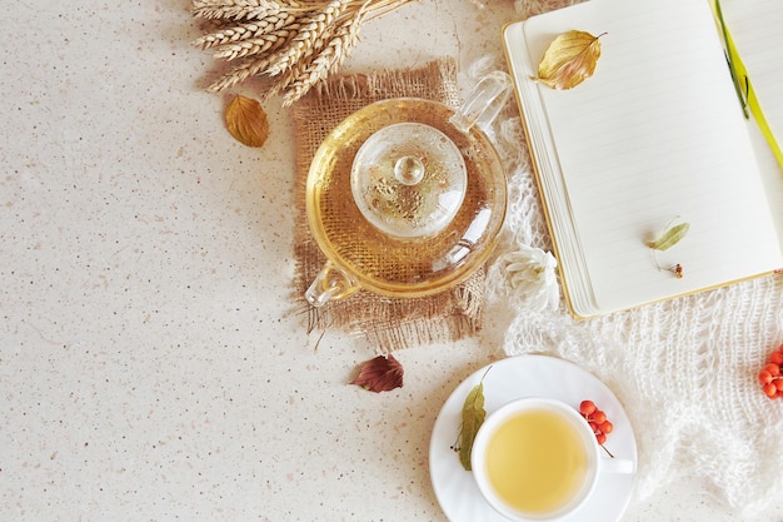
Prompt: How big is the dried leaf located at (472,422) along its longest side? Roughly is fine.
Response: About 7 cm, I think.

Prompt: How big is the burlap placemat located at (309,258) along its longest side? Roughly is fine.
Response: About 20 cm, I think.

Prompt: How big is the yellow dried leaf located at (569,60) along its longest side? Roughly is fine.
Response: About 5 cm, I think.

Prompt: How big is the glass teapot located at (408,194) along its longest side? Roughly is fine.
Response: About 21 cm, I think.

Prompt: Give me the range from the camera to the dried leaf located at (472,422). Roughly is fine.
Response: Somewhere near 76 cm.

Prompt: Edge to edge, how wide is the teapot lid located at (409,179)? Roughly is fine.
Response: Around 8 cm, I'd say.

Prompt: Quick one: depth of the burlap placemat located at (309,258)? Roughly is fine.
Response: Around 78 cm.

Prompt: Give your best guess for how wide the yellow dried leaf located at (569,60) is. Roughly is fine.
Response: That'd be about 4 cm.

